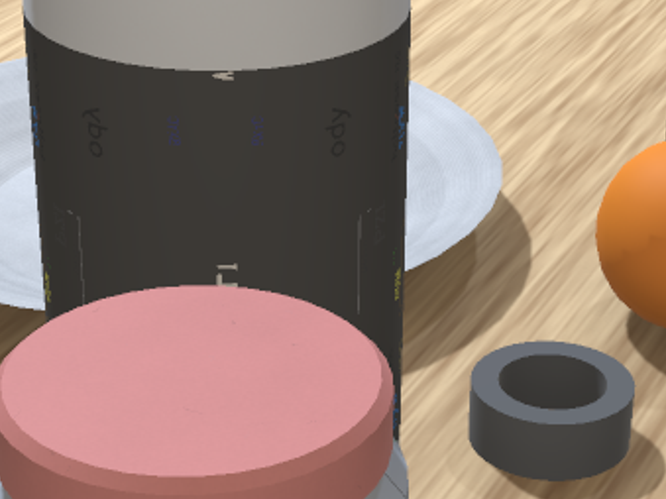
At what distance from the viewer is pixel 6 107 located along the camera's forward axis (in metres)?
0.756

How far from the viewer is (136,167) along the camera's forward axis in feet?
1.396

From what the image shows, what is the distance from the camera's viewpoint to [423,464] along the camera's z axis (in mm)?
560

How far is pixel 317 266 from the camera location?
17.32 inches

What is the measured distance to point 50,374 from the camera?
0.319 meters

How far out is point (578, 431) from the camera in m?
0.546

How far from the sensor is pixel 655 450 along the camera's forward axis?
0.567m

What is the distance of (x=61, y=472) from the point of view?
11.66 inches

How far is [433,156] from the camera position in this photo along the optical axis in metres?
0.717
